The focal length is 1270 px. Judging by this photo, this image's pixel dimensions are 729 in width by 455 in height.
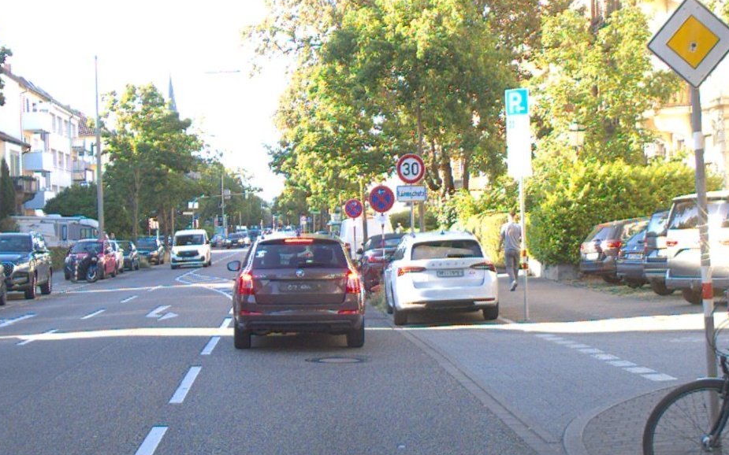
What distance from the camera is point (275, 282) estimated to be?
51.5ft

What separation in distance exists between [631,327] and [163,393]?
880 centimetres

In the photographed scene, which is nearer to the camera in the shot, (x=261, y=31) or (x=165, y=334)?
(x=165, y=334)

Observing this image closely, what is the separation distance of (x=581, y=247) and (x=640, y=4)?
12.6 meters

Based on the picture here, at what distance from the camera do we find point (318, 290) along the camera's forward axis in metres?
15.7

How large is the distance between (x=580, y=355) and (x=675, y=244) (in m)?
8.02

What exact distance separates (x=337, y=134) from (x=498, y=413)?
30.7 meters

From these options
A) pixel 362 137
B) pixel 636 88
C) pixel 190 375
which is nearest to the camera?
pixel 190 375

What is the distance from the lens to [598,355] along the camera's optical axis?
14.9m

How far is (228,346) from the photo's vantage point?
1734 cm

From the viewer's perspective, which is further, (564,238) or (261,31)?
(261,31)

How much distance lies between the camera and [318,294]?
51.5ft

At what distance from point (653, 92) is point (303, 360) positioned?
2379 centimetres

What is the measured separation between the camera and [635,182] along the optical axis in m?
32.5

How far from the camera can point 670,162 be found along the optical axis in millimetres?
38236

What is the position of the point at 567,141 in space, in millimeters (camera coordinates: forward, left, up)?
(37277, -5915, 2400)

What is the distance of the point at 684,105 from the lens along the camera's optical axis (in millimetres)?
40047

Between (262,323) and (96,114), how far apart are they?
130 ft

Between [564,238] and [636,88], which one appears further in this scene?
[636,88]

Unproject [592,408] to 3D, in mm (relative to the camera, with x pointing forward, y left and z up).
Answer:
(10934, -1945, -1474)

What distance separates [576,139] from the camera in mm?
33109

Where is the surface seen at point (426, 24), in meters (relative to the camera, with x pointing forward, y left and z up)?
(24.68, -1.20, 3.76)

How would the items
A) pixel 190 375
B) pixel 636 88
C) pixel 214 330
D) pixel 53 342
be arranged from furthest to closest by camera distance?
pixel 636 88, pixel 214 330, pixel 53 342, pixel 190 375
